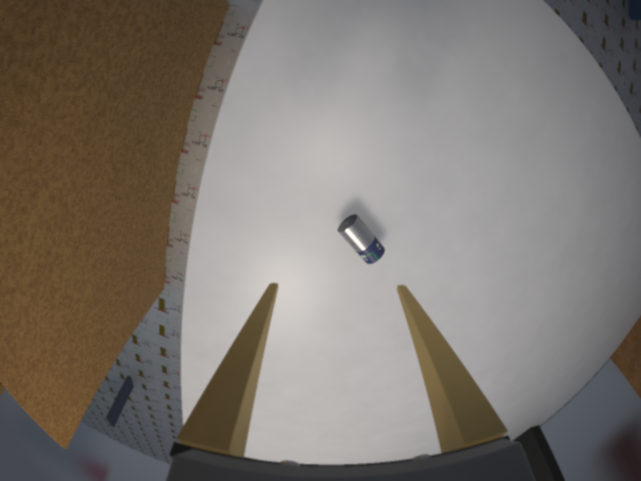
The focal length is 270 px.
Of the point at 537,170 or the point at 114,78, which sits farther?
the point at 114,78

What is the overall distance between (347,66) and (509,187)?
234 millimetres

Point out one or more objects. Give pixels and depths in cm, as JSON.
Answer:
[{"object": "battery", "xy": [361, 238], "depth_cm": 26.4}]

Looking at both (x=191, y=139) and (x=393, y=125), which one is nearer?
(x=393, y=125)

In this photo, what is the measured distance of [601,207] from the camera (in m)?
0.28

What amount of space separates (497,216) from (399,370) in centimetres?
28.6

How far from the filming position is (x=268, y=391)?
1.375ft

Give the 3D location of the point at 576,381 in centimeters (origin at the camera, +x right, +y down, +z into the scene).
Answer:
(93.0, 51.1, 55.4)

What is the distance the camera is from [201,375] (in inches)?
15.89

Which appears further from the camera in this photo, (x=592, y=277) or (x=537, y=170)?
(x=592, y=277)

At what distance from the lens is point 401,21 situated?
0.19m

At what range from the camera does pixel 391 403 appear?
17.66 inches

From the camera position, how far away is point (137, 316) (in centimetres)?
83.4

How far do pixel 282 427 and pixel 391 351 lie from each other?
0.33 meters

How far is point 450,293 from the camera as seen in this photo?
1.084 feet

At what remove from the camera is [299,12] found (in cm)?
18.9

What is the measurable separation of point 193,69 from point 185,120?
182 millimetres

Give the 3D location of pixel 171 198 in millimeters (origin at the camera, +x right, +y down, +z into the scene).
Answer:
(-562, -157, 897)
